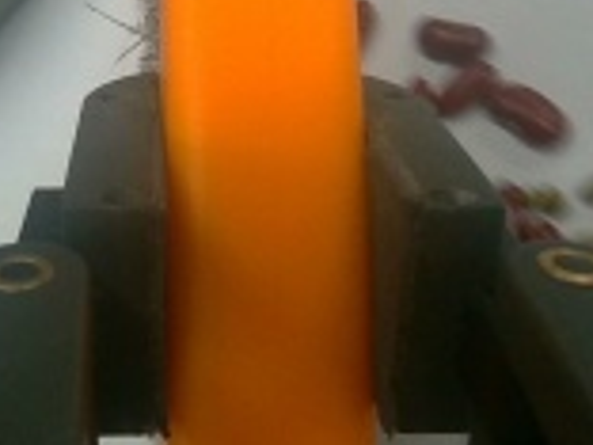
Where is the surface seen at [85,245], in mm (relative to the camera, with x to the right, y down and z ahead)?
(-20, 2, 76)

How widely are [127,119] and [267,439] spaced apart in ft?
0.126

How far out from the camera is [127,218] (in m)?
0.075

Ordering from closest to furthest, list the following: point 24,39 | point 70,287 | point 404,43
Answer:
point 70,287 → point 404,43 → point 24,39

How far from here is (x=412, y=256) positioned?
0.080 meters

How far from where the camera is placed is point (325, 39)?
3.28 inches

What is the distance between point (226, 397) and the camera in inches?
3.34

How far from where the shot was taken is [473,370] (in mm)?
84

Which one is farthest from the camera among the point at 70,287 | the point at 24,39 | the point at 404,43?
the point at 24,39

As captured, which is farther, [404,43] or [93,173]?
[404,43]

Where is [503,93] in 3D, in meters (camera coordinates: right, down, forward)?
(0.041, -0.026, 0.170)

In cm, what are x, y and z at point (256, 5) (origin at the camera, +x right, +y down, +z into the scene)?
(-0.4, -2.1, 7.9)

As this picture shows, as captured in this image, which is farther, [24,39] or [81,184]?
[24,39]

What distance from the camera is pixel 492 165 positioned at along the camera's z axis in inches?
6.60

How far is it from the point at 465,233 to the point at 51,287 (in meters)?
0.038

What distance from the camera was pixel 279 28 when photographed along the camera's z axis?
80 millimetres

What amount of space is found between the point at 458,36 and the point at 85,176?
11.3 cm

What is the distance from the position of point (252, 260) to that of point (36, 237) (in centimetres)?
2.4

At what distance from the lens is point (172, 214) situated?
0.086m

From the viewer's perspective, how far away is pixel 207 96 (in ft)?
0.263

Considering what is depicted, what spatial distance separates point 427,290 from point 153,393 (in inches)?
1.11

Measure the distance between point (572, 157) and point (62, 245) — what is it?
0.376ft

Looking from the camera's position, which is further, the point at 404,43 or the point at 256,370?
the point at 404,43
